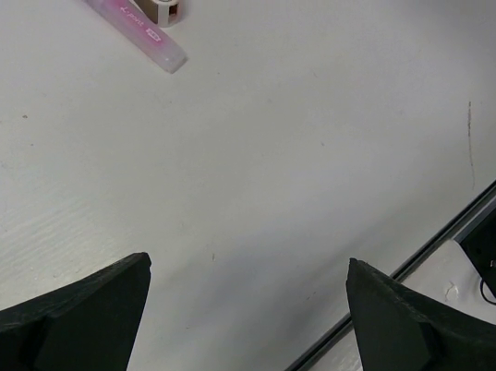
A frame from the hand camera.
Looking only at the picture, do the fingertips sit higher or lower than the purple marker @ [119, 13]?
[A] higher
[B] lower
[B]
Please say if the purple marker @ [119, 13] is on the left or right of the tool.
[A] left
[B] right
[A]
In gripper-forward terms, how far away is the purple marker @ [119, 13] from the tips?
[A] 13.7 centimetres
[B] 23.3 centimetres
[B]
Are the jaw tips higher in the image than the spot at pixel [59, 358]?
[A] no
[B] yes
[B]
